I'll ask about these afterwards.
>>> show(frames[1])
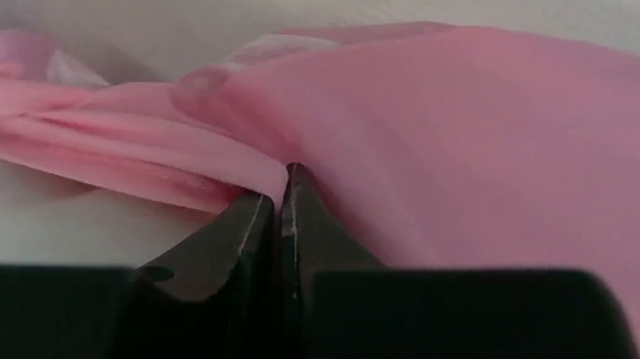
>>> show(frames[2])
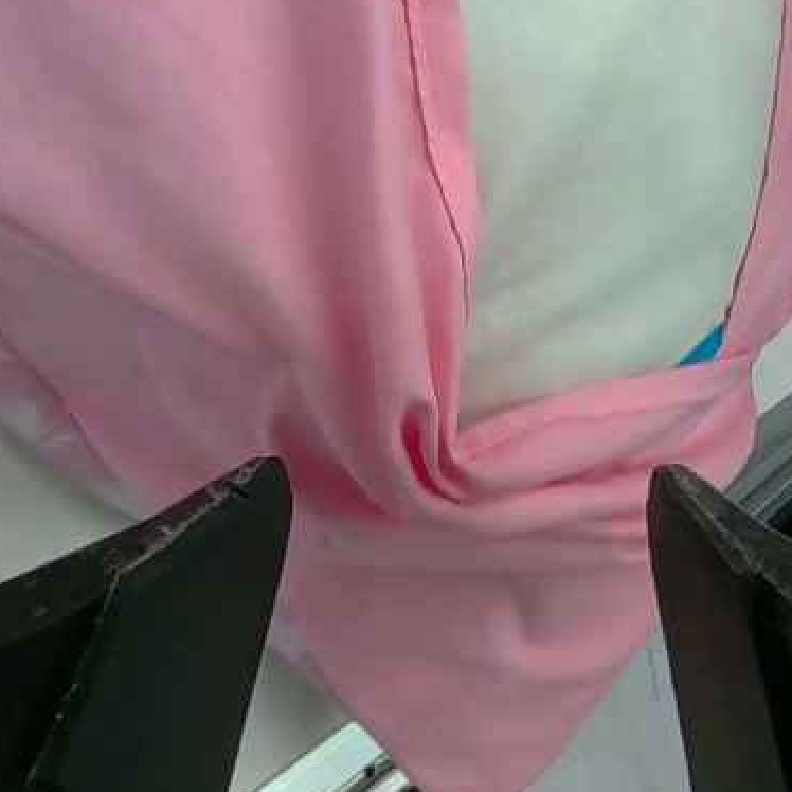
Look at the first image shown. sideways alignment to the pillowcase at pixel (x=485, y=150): Right: 7 centimeters
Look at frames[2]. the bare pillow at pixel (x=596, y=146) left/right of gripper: Right
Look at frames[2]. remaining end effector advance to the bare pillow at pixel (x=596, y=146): 8 centimeters
